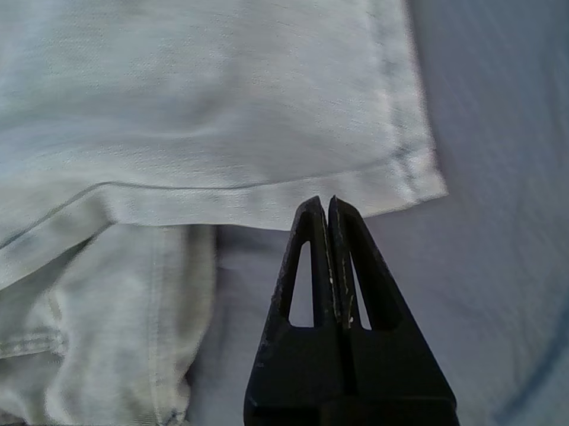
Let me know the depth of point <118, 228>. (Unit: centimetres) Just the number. 20.8
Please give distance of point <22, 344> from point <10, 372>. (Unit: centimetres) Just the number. 2.3
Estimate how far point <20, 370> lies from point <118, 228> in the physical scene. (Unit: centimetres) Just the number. 12.0
